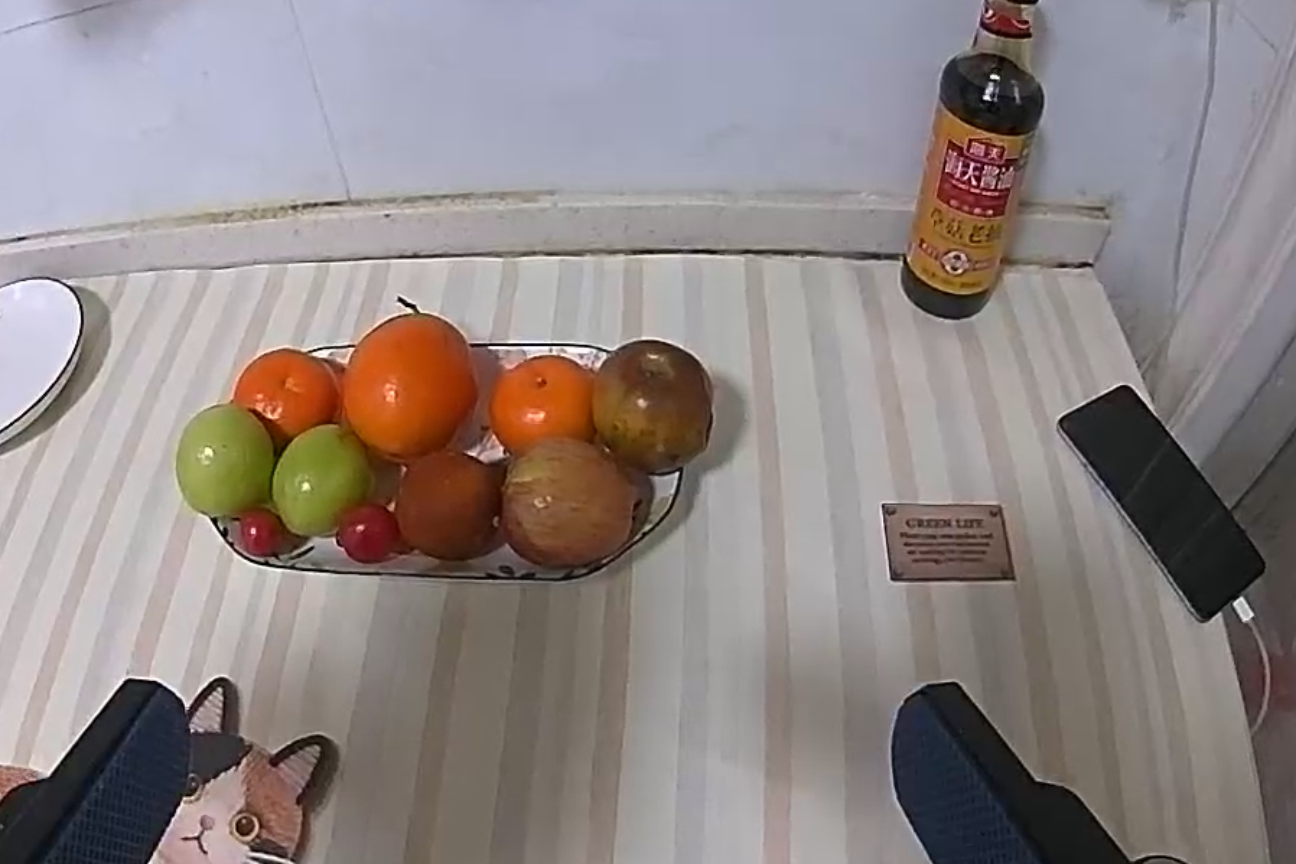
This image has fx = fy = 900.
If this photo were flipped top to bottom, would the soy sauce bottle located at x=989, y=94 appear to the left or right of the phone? left
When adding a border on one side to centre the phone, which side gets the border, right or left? right
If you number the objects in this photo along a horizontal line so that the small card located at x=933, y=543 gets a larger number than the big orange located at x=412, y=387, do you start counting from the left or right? left
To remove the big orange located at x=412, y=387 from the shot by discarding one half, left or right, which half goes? left
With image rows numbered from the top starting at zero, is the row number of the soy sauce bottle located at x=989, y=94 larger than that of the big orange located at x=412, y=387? no
